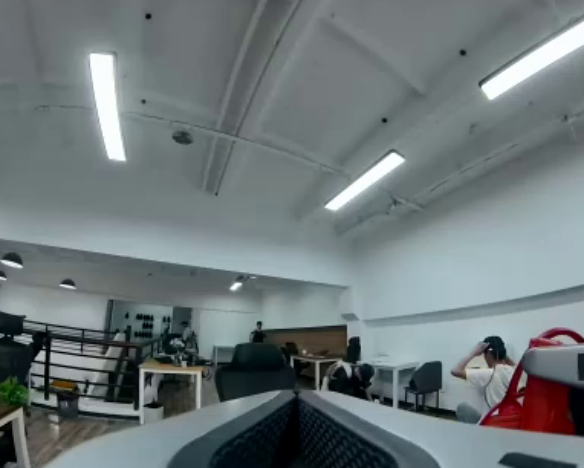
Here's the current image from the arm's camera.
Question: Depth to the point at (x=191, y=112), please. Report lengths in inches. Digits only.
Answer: 100.0

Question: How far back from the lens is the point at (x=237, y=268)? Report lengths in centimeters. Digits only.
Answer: 352.0

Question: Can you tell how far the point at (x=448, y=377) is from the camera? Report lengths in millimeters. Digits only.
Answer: 2368

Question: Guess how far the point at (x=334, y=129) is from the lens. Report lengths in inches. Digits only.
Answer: 106.9

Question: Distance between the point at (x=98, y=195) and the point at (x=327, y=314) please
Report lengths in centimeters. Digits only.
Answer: 505.7

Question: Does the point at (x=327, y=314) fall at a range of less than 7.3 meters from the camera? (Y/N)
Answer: Y.

